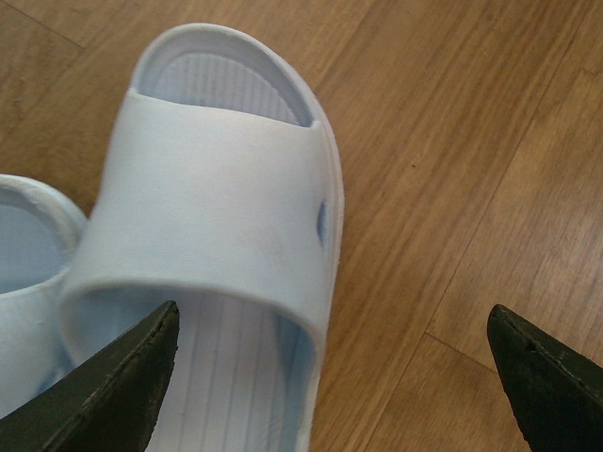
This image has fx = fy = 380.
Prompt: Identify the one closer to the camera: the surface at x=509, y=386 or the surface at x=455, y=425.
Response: Should be the surface at x=509, y=386.

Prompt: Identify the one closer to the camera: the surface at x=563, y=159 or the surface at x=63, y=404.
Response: Should be the surface at x=63, y=404.

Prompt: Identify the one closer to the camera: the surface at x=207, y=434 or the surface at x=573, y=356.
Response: Should be the surface at x=573, y=356.

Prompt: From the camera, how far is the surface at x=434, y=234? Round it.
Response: 18 centimetres, roughly.

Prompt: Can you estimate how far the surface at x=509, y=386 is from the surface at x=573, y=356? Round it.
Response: Roughly 2 centimetres.

